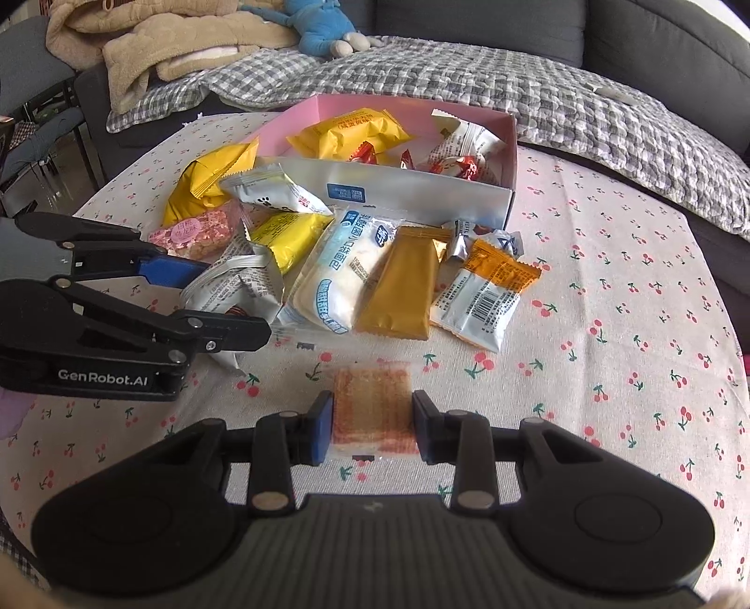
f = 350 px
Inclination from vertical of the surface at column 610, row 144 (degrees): 52
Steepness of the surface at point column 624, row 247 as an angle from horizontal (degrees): 0
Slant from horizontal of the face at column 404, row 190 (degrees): 88
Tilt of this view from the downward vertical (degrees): 41
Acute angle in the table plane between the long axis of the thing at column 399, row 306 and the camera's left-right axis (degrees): 73
